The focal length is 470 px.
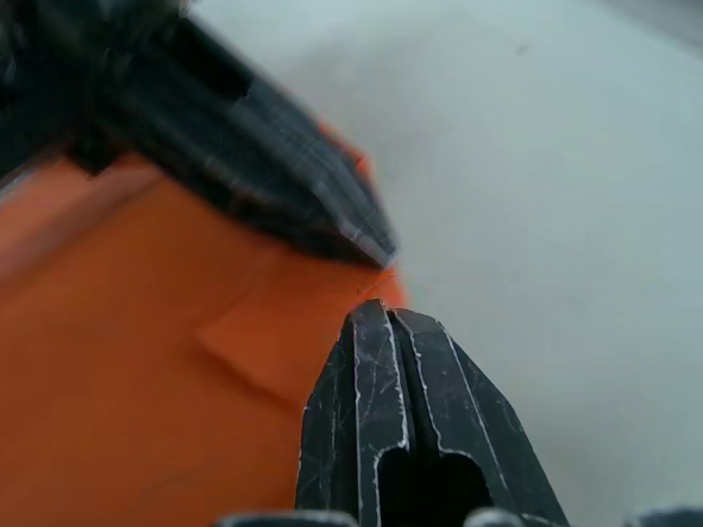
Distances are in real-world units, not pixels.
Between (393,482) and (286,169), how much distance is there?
0.069 meters

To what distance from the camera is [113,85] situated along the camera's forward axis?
3.73 inches

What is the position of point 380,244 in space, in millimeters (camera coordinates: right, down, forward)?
(7, -5, 113)

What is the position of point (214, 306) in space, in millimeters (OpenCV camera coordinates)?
(-34, 11, 115)

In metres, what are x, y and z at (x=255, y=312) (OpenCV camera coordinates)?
(-0.024, 0.012, 0.114)

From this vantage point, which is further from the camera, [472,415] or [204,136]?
[204,136]

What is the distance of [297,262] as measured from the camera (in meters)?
0.122

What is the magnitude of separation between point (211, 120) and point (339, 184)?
0.103 feet

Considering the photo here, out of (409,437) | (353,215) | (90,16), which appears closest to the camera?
(409,437)

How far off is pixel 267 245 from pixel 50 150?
53mm

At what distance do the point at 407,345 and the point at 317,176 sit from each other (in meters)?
0.047

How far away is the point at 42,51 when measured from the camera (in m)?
0.093

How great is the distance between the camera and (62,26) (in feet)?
0.279

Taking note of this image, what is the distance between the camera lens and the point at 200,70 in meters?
0.105

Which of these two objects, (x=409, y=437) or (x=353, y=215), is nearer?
(x=409, y=437)

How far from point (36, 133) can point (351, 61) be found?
0.117 m

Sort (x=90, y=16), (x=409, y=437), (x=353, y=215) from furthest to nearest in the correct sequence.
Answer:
(x=353, y=215) > (x=90, y=16) > (x=409, y=437)

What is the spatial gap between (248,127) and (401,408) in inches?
2.70

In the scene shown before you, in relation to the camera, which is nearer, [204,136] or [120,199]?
[204,136]

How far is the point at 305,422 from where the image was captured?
6.6cm

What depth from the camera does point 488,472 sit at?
2.20 inches

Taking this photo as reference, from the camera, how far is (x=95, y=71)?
0.093 metres

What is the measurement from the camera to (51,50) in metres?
0.091
